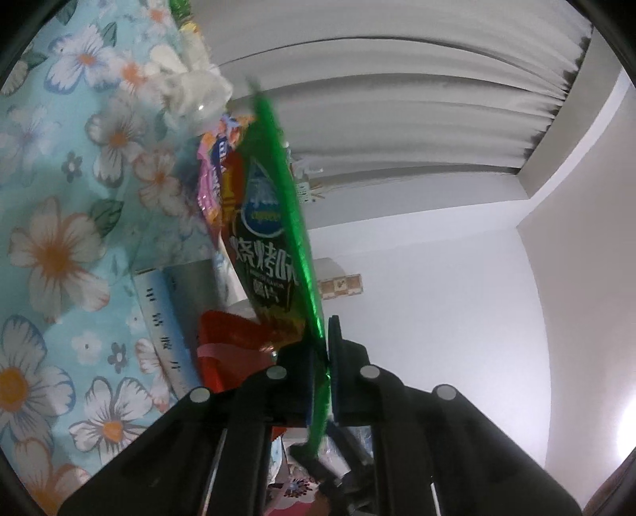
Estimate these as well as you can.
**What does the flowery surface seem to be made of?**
Printed fabric

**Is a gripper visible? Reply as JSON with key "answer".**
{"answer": "yes"}

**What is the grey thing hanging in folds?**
It is a curtain.

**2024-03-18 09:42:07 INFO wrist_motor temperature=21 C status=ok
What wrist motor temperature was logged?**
21 C

**From the camera, how far is the red packet at [235, 349]? A rough figure will do. Answer in a sentence.**
From the lens, the red packet at [235, 349] is about 15 cm away.

